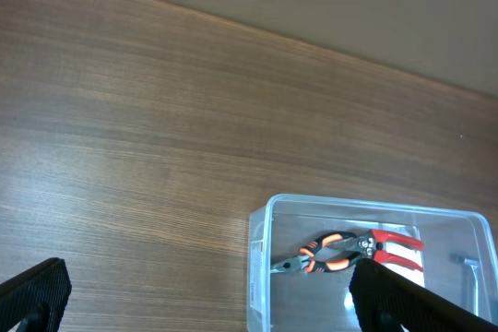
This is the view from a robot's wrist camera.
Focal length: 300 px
[request] Measured only along the gripper's pointing direction, how far away from the fingertips is the pliers located at [364, 244] in millimetres?
[reply] 272 mm
[request] How far apart sideways are the gripper tips and the pliers located at [364, 244], and in what direction in millimetres?
[reply] right 222 mm
